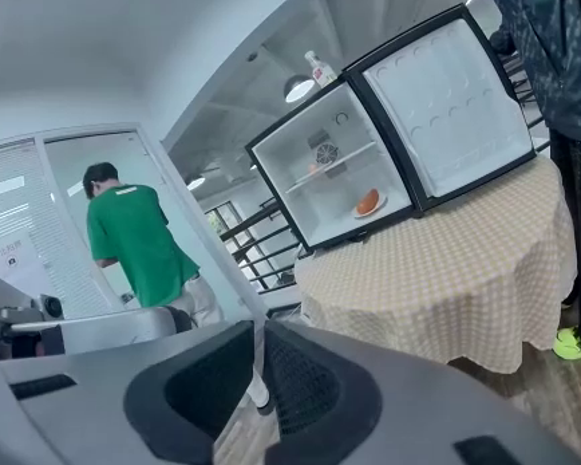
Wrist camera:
In camera coordinates, the spot at pixel (x=410, y=338) has a depth of 364 mm.
From the spot at pixel (x=267, y=152) to the spot at pixel (x=222, y=70) it is 1260 mm.
As far as I can tell, the spot at pixel (x=313, y=245) is 763 mm from the camera.
Of the spot at pixel (x=222, y=70) and the spot at pixel (x=287, y=66), the camera is farther from the spot at pixel (x=287, y=66).
The depth of the spot at pixel (x=280, y=63) minus the depth of the spot at pixel (x=267, y=152) comes out to 2387 mm.
In camera coordinates, the spot at pixel (x=395, y=310) has a depth of 372 mm.
The distance of the spot at pixel (x=410, y=338) from the spot at pixel (x=313, y=245) is about 458 mm.
